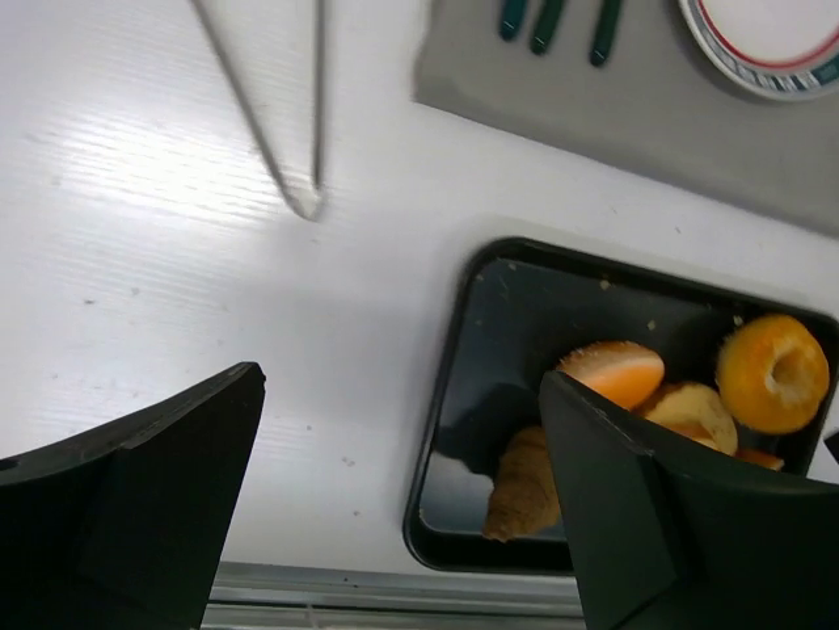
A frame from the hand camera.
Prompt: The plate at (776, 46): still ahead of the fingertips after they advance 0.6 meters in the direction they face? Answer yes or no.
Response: No

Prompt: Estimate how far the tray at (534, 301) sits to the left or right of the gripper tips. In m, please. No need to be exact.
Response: right by 0.09

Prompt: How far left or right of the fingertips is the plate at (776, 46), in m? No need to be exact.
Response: right by 0.25

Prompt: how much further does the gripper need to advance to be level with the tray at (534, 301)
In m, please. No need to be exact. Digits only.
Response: 0.16

